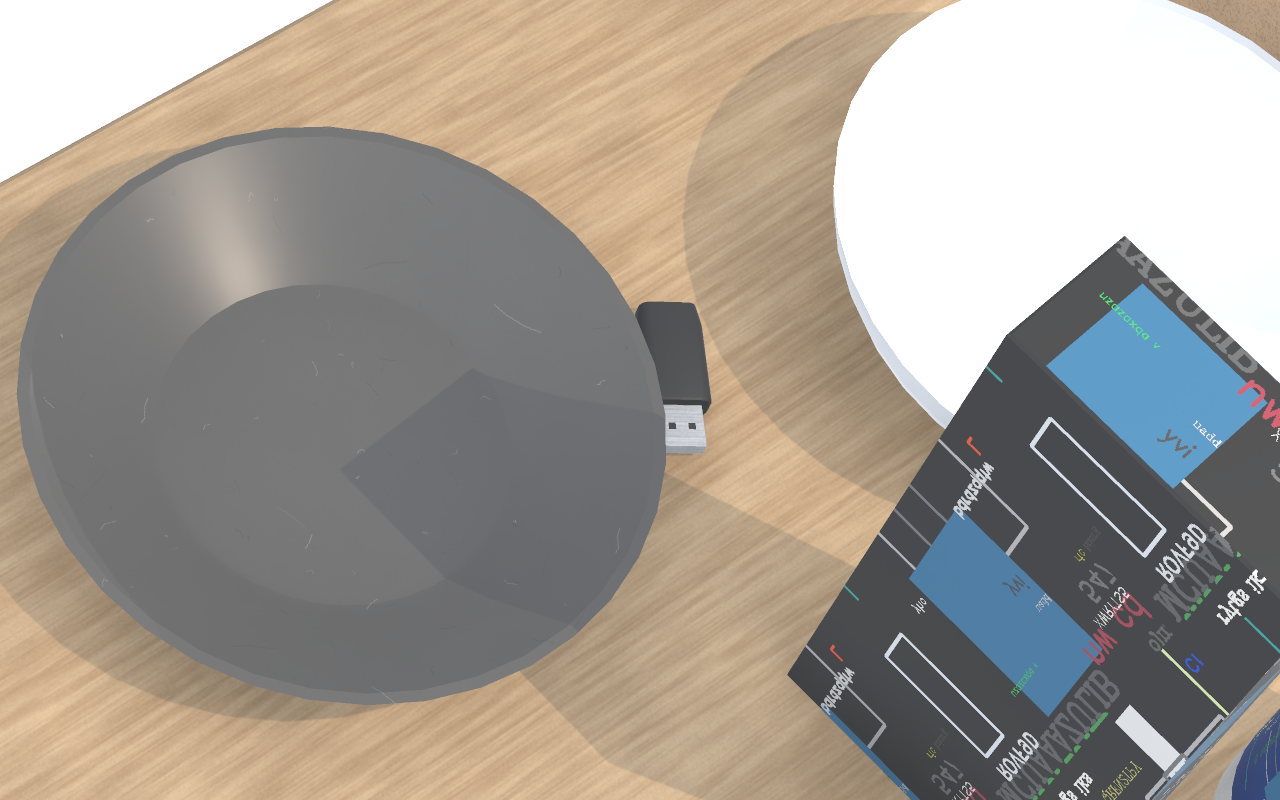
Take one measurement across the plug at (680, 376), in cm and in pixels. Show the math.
Real size ≈ 1.3 cm
Edges: (659, 381), (707, 370)
Size in pixels = √((707 − 659)² + (381 − 370)²) = 49 px
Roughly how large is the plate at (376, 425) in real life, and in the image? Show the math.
Real size ≈ 16.1 cm
Edges: (25, 329), (658, 502)
Size in pixels = √((658 − 25)² + (502 − 329)²) = 656 px
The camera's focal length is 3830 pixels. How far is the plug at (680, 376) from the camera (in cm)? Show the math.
Depth = focal length × real size / size in pixels = 3830 × 1.3 / 49 = 101.6 cm
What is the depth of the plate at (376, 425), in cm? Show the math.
Depth = focal length × real size / size in pixels = 3830 × 16.1 / 656 = 94.0 cm
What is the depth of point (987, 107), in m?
1.04
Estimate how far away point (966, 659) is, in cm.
89.8
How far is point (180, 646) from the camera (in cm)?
90.1
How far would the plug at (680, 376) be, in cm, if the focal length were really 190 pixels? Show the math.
Depth = focal length × real size / size in pixels = 190 × 1.3 / 49 = 5.0 cm
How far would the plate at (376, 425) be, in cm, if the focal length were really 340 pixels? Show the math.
Depth = focal length × real size / size in pixels = 340 × 16.1 / 656 = 8.3 cm
